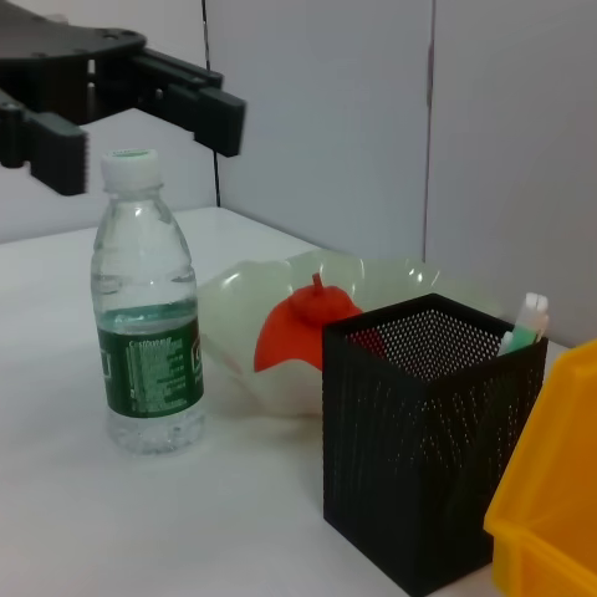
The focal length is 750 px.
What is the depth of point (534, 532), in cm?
29.1
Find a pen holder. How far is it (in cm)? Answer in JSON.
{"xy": [425, 435], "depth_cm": 30.3}
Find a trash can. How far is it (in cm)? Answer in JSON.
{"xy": [593, 499], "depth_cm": 30.9}
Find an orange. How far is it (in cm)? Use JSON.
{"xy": [297, 328], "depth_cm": 48.8}
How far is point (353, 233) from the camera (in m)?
0.76
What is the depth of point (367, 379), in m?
0.33
